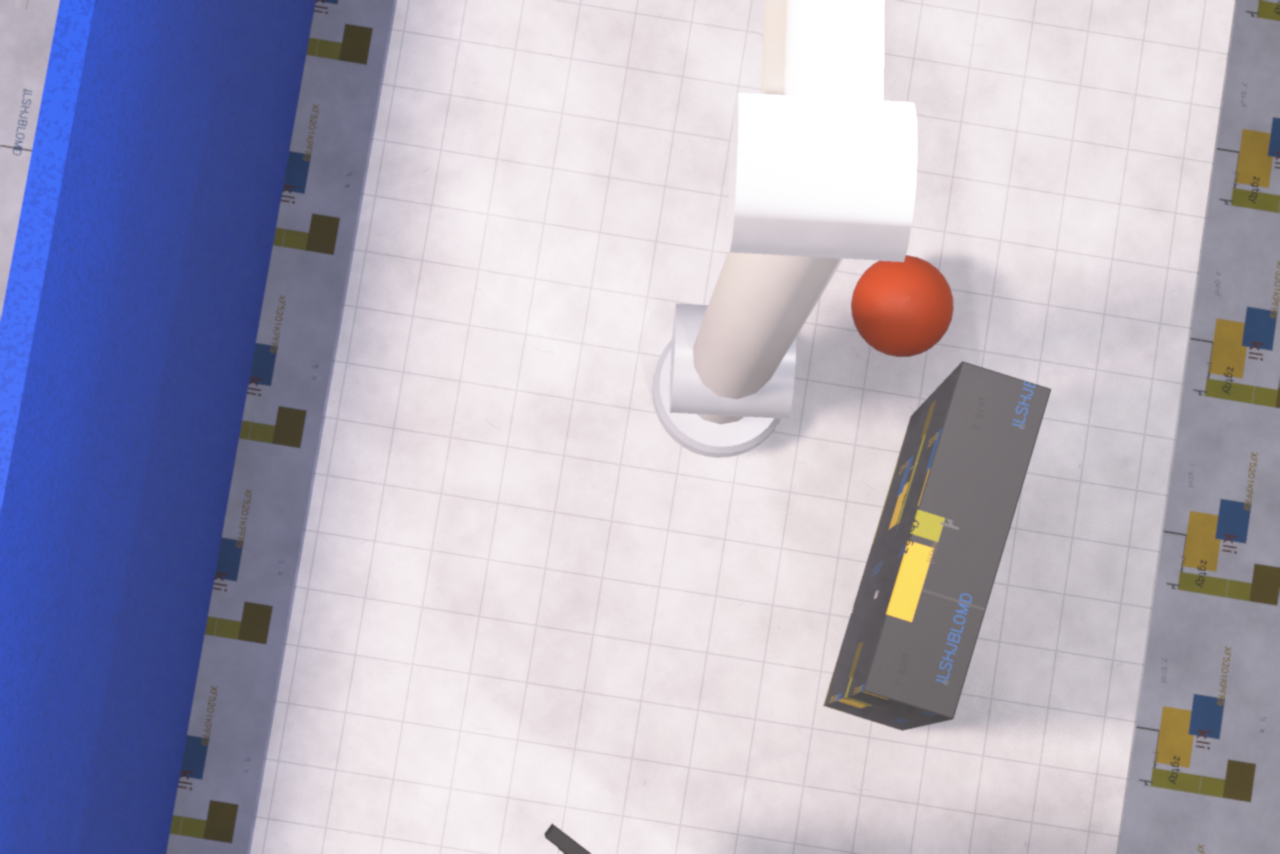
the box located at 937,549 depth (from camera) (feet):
6.1
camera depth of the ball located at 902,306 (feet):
6.8
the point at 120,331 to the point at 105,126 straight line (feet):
0.7
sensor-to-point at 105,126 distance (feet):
6.5
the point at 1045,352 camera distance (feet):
7.0
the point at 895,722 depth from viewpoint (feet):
6.7
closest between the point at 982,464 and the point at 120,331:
point at 982,464
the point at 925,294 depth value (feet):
6.8
